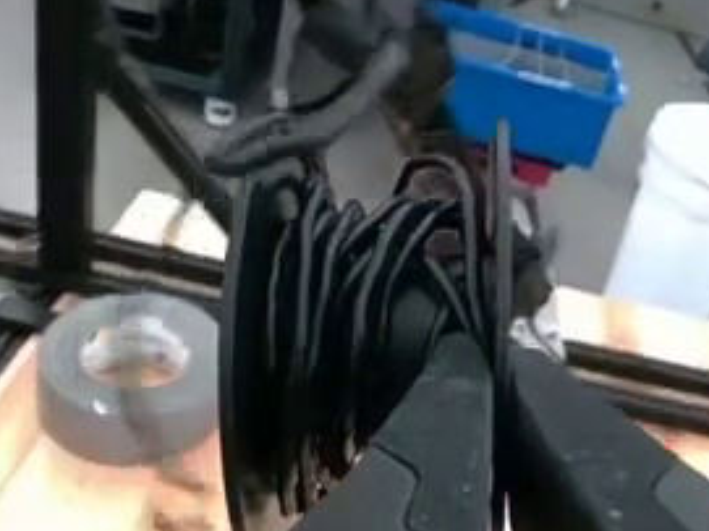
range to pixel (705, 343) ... 84.8 cm.
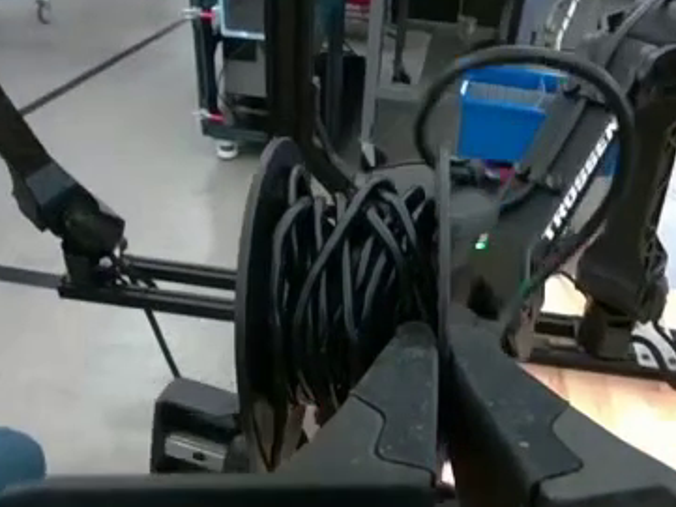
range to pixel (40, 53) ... 368.2 cm.
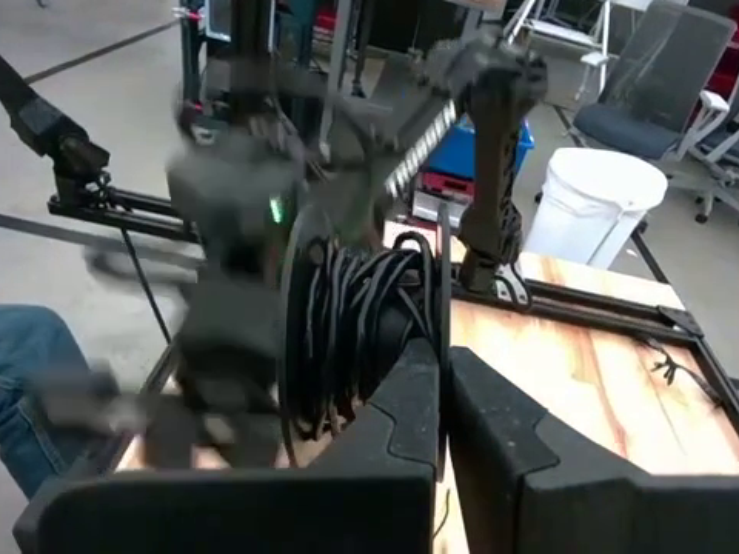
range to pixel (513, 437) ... 6.5 cm.
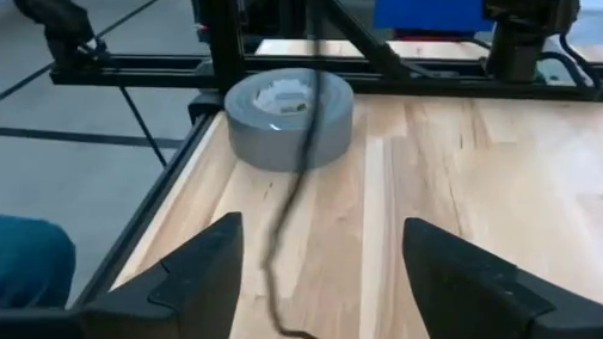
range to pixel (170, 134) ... 181.2 cm.
